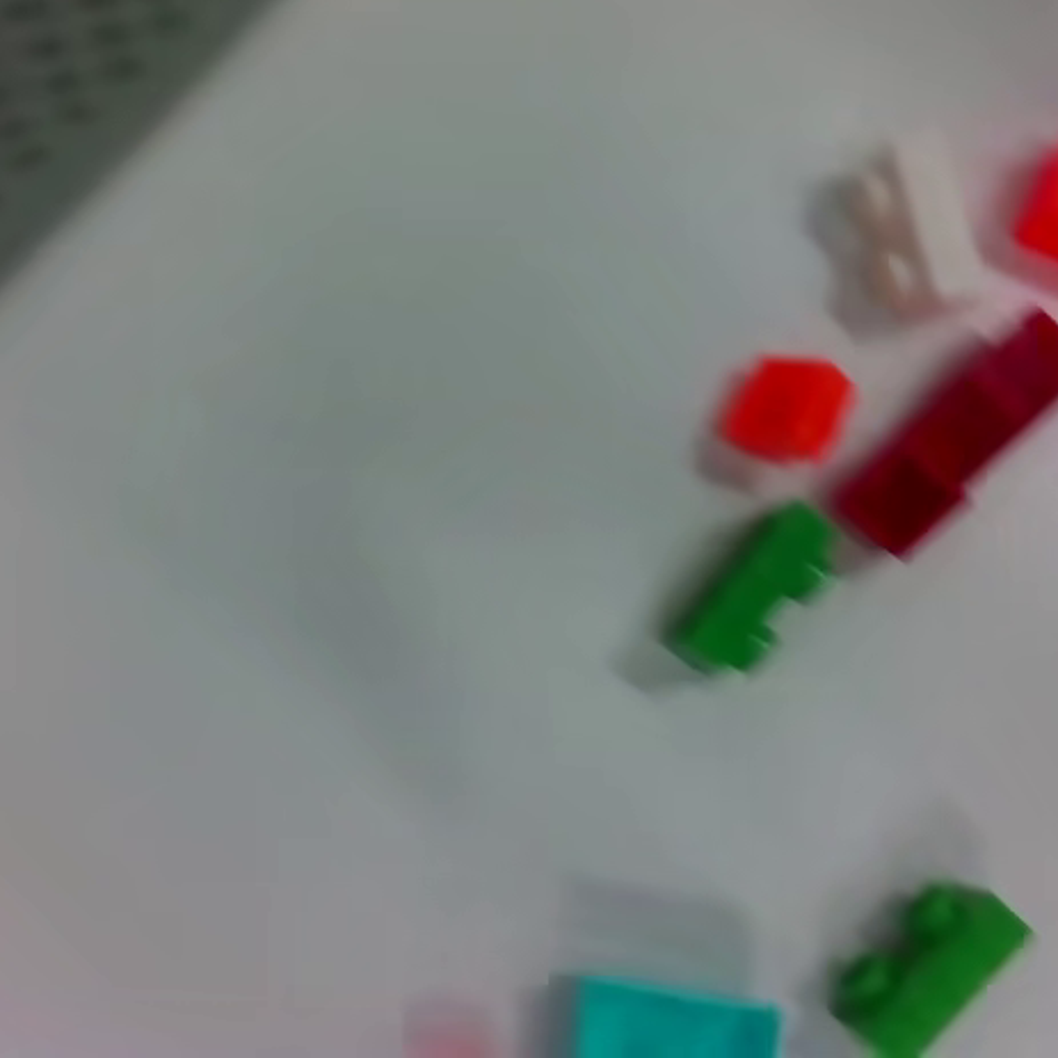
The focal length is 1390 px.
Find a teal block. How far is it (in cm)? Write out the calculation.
Pixel: (666, 1018)
Edges: (570, 1016), (780, 1016)
Size in pixels = 780 - 570 = 210 px
Real size ≈ 3.5 cm
Depth = focal length × real size / size in pixels = 1390 × 3.5 / 210 = 23.2 cm
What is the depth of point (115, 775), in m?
0.239
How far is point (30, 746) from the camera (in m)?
0.239
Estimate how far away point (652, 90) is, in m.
0.261
